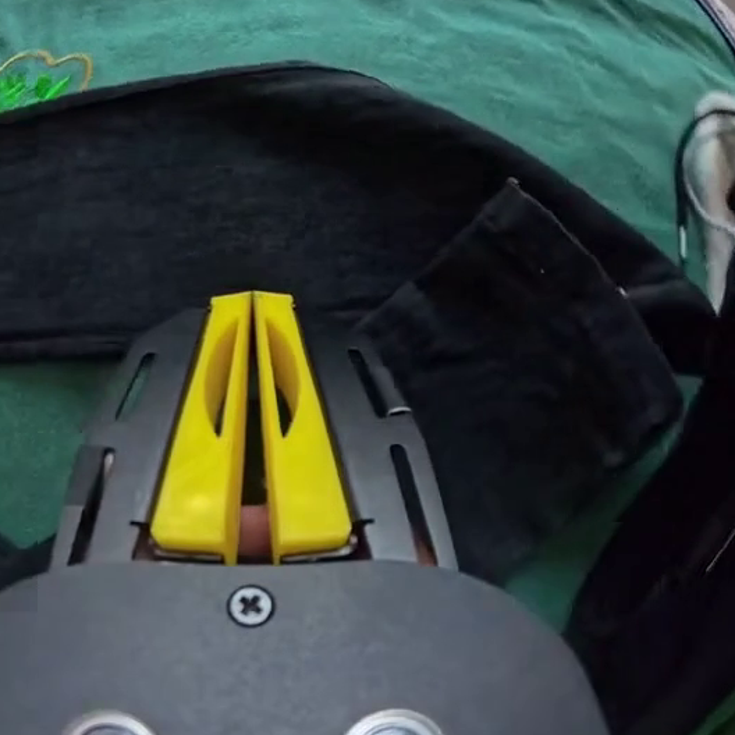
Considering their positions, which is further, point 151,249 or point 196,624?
point 151,249

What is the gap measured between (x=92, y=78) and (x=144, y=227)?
0.14 m

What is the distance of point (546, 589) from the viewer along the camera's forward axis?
193 millimetres

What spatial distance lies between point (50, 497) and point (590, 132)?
1.286 ft

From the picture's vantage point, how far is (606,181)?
212 mm

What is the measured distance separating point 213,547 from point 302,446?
0.086 feet

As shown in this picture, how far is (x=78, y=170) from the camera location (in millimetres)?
159

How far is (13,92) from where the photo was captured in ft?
0.54

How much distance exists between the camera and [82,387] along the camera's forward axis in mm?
163

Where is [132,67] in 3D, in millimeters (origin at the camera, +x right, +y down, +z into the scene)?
(-143, -194, 173)

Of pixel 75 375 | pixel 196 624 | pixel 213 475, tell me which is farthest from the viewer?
pixel 75 375

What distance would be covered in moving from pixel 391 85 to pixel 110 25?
0.22 metres

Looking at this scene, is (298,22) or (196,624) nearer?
(196,624)

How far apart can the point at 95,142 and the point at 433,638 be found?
0.835ft

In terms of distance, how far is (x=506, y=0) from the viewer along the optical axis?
218 mm

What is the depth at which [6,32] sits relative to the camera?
0.513ft

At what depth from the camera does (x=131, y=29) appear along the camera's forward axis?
0.577 feet

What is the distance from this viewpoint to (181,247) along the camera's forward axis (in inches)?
6.70

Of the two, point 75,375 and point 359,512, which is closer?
point 359,512

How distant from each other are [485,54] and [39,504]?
0.39 meters

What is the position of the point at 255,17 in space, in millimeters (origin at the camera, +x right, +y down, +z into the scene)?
(-60, -230, 186)

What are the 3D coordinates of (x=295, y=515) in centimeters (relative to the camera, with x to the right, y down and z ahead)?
(-1.2, 2.6, 6.7)

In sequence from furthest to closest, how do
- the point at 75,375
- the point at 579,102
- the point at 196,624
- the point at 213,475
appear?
the point at 579,102, the point at 75,375, the point at 213,475, the point at 196,624
